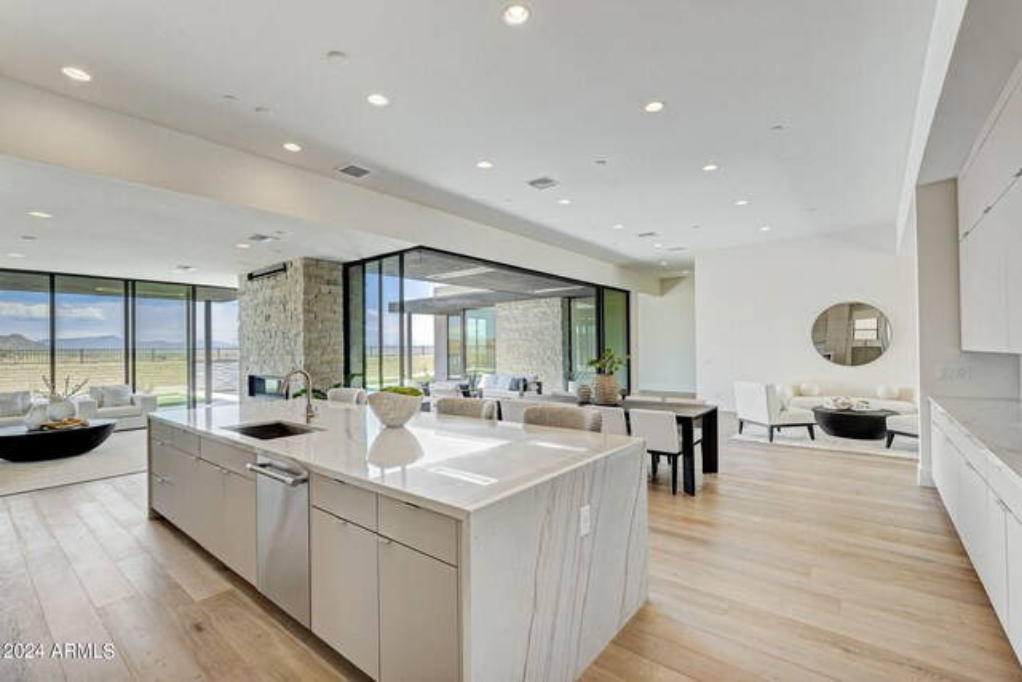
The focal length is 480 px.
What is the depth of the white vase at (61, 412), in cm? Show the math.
Opposite edges: (45, 413), (78, 407)
Real size ~ 41.0 cm
Apparent size = sqrt((78 - 45)**2 + (413 - 407)**2) = 34 px
Distance = focal length * real size / apparent size = 480 * 41.0 / 34 = 578.8 cm
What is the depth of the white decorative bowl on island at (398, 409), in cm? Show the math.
Opposite edges: (367, 402), (420, 408)
Real size ~ 31.1 cm
Apparent size = sqrt((420 - 367)**2 + (408 - 402)**2) = 53 px
Distance = focal length * real size / apparent size = 480 * 31.1 / 53 = 281.7 cm
